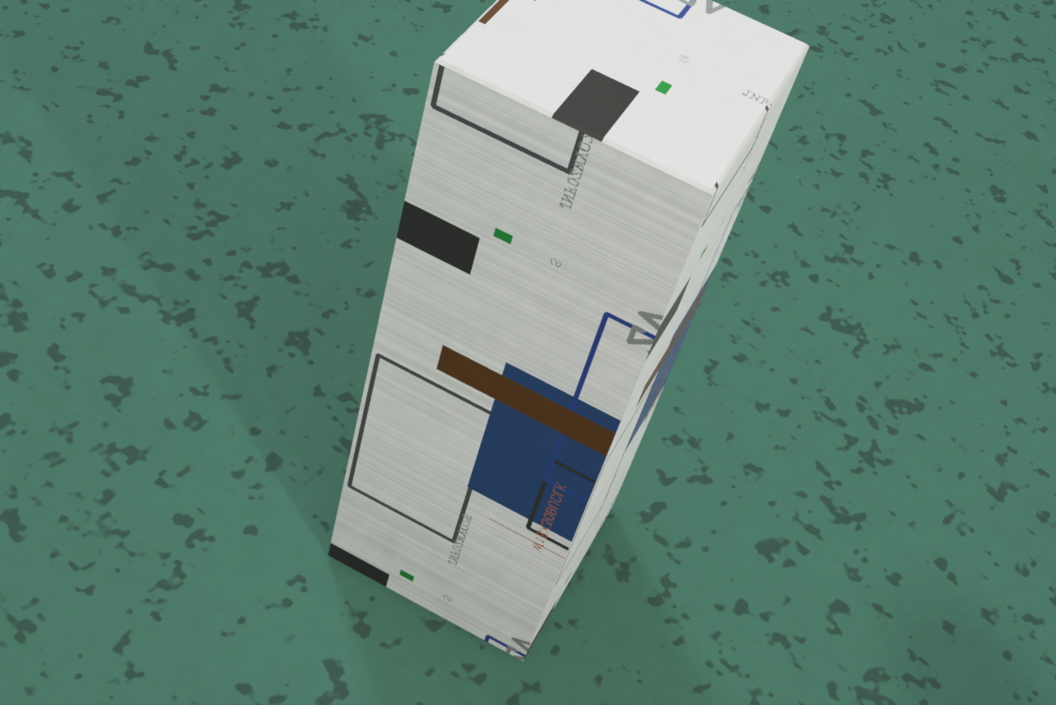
What's the camera's distance to the point at <385, 89>? Round it. Reply in plain English. The scene depth at the point at <385, 89> is 63 cm.
What's the camera's distance to the point at <543, 120>? Round it. Reply in plain English. The scene depth at the point at <543, 120> is 33 cm.
What's the camera's distance to the point at <659, 243>? Round it. Reply in plain English. The scene depth at the point at <659, 243> is 34 cm.
What's the camera's distance to the box at <546, 290>? Round it. Reply in plain English. The scene depth at the box at <546, 290> is 36 cm.
